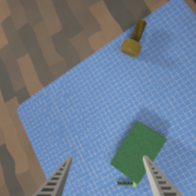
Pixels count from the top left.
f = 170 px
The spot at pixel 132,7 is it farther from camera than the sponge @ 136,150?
Yes
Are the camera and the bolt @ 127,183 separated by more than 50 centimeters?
No
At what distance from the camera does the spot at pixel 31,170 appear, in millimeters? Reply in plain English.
Looking through the camera, the spot at pixel 31,170 is about 377 millimeters away.
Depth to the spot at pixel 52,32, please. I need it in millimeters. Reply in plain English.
From where the picture was taken, the spot at pixel 52,32 is about 415 millimeters away.
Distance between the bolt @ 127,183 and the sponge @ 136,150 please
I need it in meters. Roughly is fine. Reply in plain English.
In the real scene, the bolt @ 127,183 and the sponge @ 136,150 are separated by 0.07 meters, point to point.
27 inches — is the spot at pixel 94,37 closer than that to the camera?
Yes
